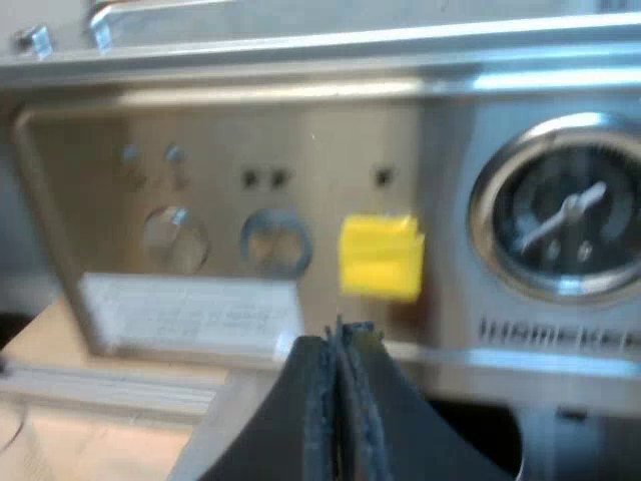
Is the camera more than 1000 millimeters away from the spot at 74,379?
no

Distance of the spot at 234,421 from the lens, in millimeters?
approx. 426 millimeters

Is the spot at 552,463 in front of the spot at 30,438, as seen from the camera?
yes

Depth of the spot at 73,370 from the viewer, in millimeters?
approx. 576 millimeters

